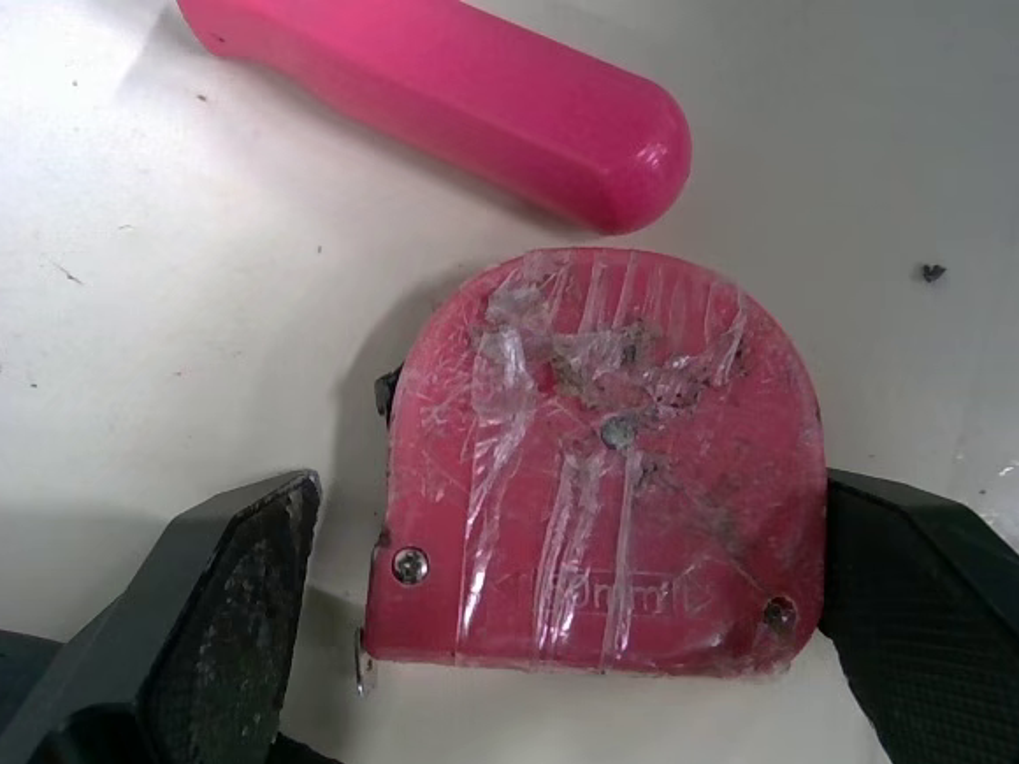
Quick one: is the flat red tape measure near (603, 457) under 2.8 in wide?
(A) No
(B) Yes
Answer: B
